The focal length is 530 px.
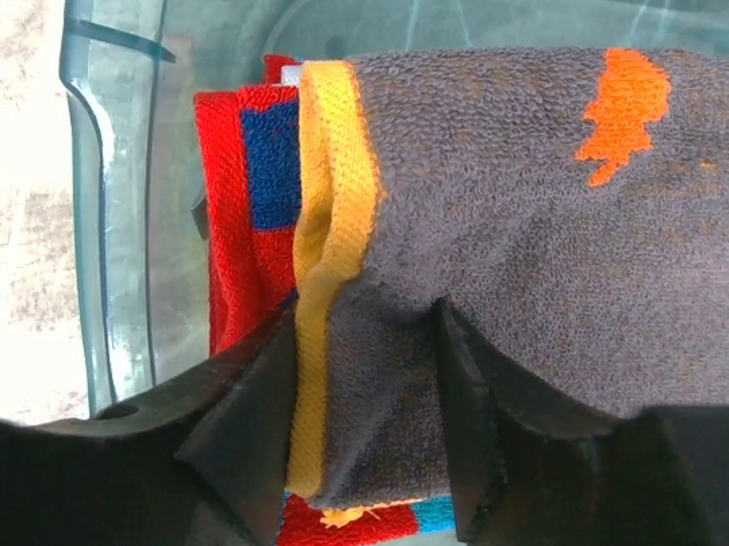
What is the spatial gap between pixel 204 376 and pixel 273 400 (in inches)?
0.60

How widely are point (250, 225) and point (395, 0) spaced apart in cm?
10.9

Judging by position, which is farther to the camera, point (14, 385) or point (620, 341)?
point (14, 385)

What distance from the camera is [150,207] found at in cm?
18.6

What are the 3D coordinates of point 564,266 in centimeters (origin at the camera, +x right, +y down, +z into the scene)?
(5.4, -0.2, 14.2)

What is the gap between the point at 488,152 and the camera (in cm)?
12.1

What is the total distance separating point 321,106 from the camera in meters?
0.113

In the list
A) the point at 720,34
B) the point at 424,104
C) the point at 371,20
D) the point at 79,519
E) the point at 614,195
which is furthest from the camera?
the point at 720,34

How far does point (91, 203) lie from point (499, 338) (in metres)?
0.140

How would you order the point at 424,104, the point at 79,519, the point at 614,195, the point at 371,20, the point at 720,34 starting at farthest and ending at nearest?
the point at 720,34 > the point at 371,20 > the point at 614,195 > the point at 424,104 > the point at 79,519

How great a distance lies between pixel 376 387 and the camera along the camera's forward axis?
13.1cm

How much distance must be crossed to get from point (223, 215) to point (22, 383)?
120mm

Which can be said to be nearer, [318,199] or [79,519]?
[79,519]

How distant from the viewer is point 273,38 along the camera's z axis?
18.0 centimetres

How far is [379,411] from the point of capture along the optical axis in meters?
0.132

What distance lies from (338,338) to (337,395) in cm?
1.3

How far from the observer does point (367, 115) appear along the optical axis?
11.4 cm

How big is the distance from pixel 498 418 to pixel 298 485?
6.9 centimetres

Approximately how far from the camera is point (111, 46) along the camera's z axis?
98mm

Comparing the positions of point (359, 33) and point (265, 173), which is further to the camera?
point (359, 33)

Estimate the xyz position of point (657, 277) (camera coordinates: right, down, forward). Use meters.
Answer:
(0.085, 0.001, 0.149)

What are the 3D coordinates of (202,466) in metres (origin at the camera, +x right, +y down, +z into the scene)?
(-0.020, 0.024, 0.066)

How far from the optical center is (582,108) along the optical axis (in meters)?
0.127
